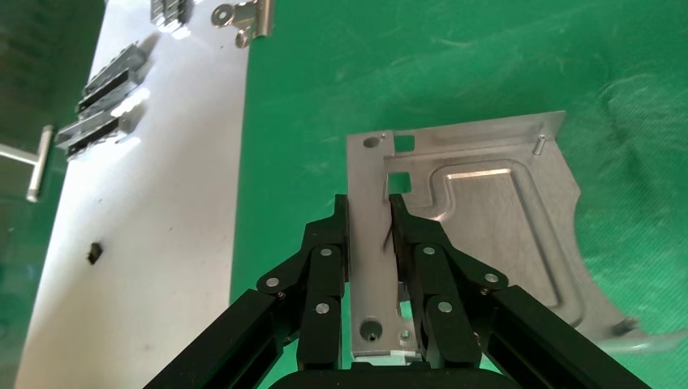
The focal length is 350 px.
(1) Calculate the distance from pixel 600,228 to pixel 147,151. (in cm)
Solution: about 59.3 cm
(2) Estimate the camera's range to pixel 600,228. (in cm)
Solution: about 17.6 cm
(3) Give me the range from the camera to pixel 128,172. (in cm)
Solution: about 56.6 cm
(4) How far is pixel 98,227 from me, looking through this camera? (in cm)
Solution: about 56.3 cm
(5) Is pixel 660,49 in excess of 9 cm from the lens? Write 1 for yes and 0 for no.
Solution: 1
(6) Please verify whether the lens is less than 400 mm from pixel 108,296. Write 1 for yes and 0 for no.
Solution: 0
